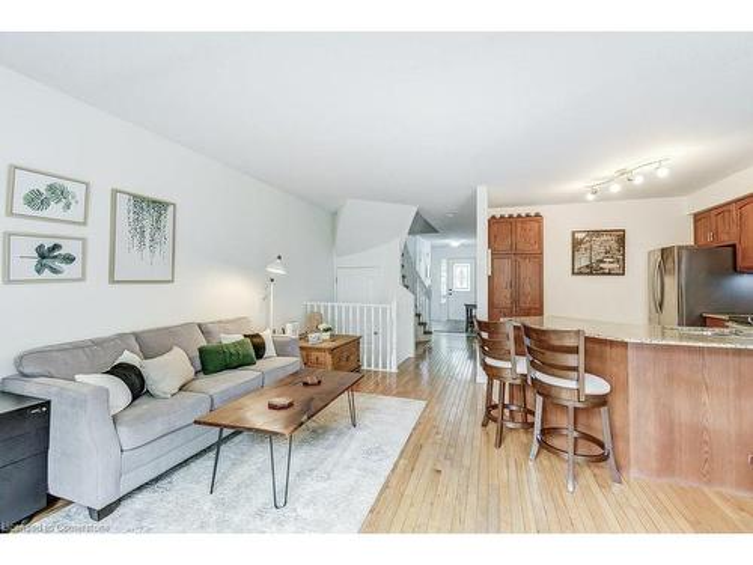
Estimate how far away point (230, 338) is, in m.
3.39
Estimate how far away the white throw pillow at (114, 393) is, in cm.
212.9
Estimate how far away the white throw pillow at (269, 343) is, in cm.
370.3
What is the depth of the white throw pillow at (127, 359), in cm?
248.9
